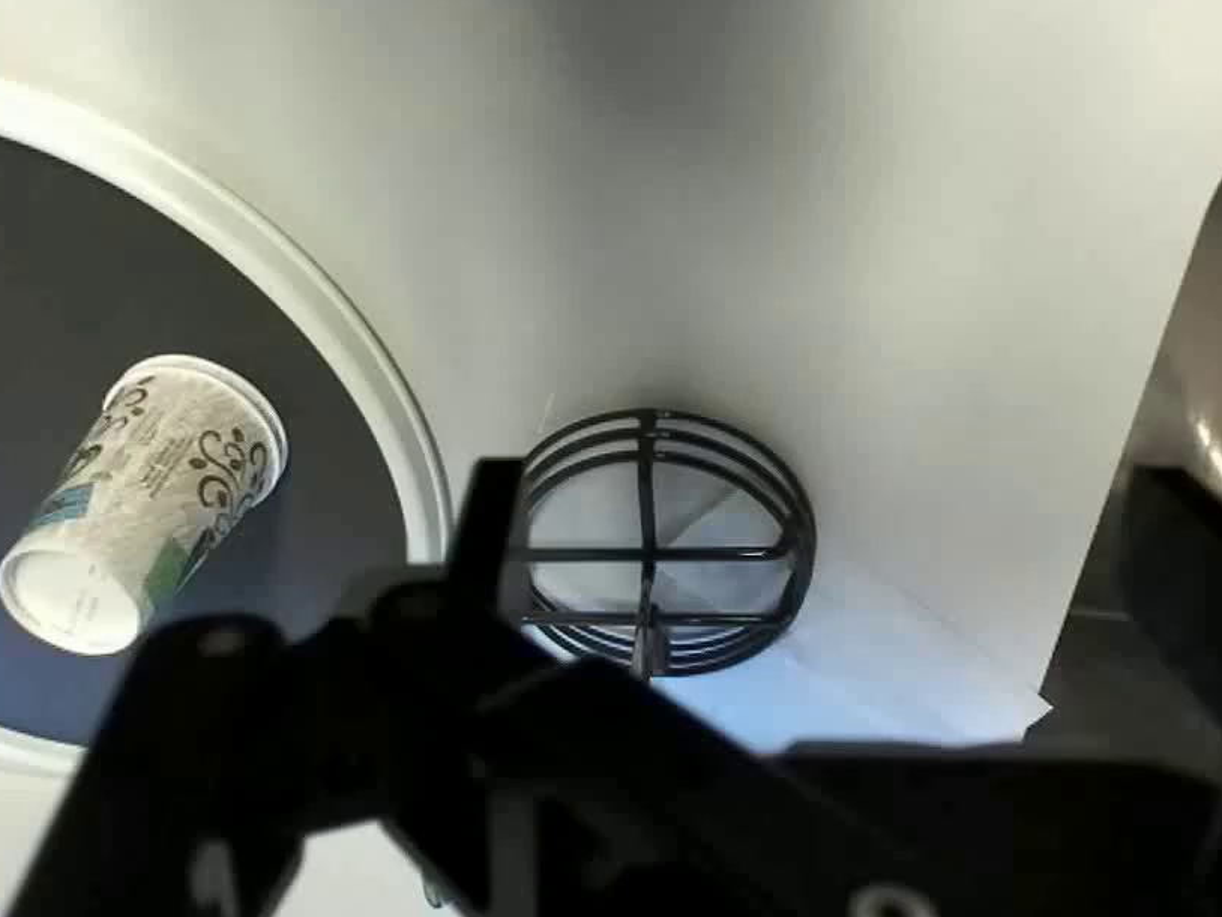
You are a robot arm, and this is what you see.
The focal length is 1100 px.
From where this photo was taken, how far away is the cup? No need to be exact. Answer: It's about 47 cm away.
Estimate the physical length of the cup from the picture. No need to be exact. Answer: That's around 14 cm.
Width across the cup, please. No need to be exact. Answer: Maybe 7 cm.
